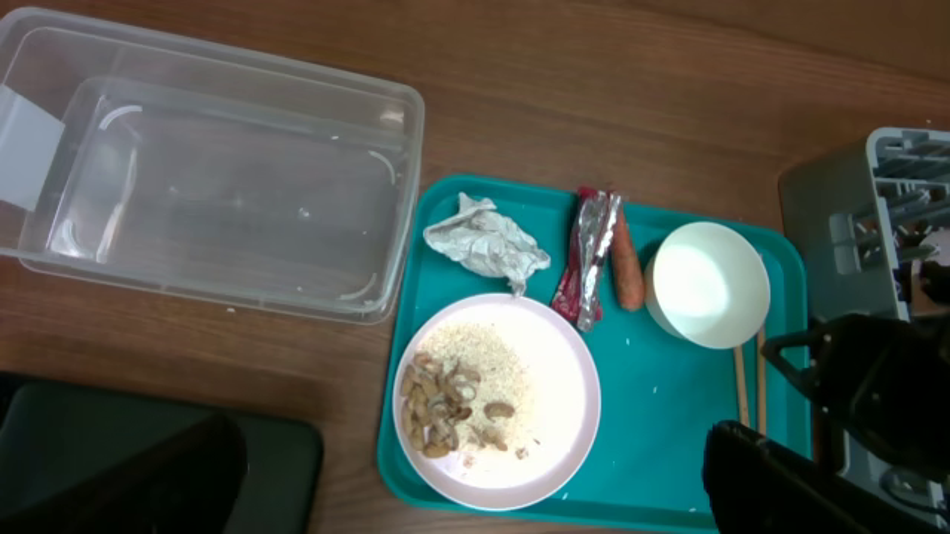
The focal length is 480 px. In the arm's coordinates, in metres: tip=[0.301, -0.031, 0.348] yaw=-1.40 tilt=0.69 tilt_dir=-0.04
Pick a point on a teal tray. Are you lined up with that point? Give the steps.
Teal tray: pixel (668, 378)
Where the gripper would land if lowered vertically: (410, 389)
Gap right in the picture ≈ 0.251 m
Gap up in the picture ≈ 0.009 m
Picture right, in the arm's axes = (cos(yaw), sin(yaw)) = (cos(-1.40), sin(-1.40)) = (0.170, -0.985)
Picture up, in the arm's axes = (-sin(yaw), cos(yaw)) = (0.985, 0.170)
Move = gap right × picture right + gap up × picture up = 0.251 × (0.170, -0.985) + 0.009 × (0.985, 0.170) = (0.052, -0.246) m
Target = tip + move = (0.301, -0.031) + (0.052, -0.246) = (0.353, -0.277) m
Distance to move = √(0.052² + (-0.246)²) = 0.251 m
Lined up (within 0.02 m)? 0.251 ≥ 0.02, so no
